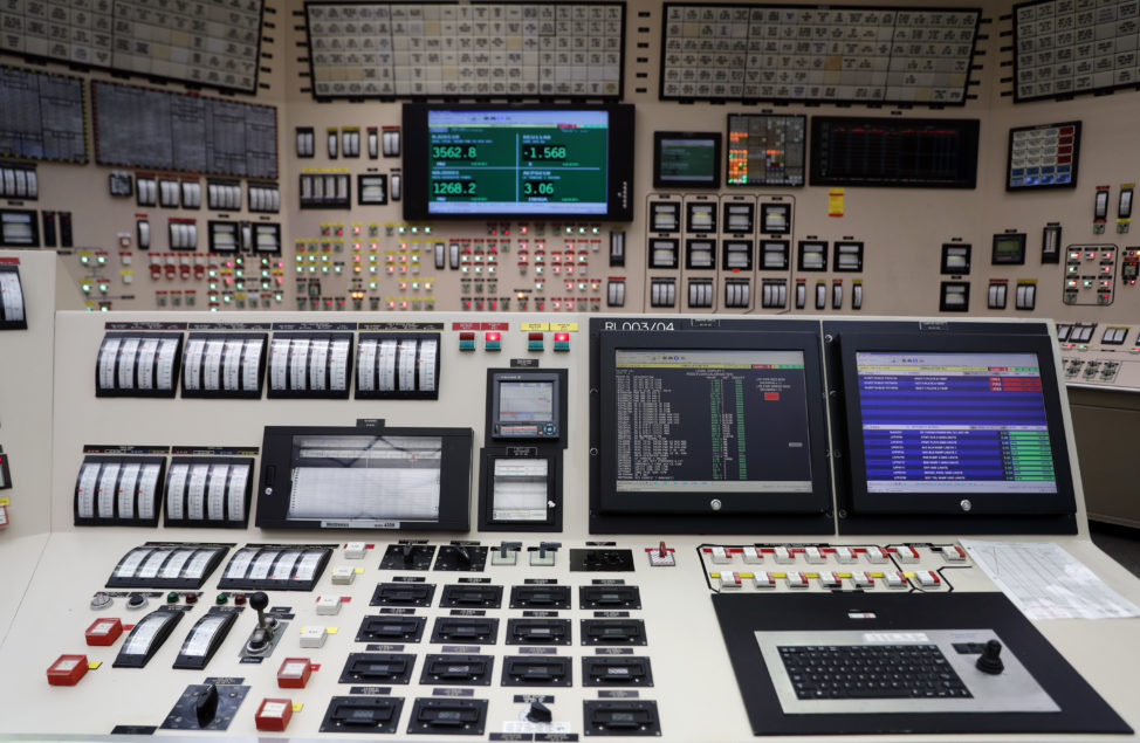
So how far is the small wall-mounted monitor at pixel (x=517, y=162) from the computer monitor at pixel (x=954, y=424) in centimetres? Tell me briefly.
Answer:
Best guess: 238cm.
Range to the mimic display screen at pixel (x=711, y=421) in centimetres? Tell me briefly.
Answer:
141cm from the camera.
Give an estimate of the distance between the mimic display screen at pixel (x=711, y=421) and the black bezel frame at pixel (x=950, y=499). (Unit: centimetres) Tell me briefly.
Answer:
~49cm
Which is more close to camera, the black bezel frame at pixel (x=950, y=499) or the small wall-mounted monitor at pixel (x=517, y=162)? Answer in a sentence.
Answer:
Pretty sure it's the black bezel frame.
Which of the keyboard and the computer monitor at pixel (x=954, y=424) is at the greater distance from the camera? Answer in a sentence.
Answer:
The computer monitor is farther.
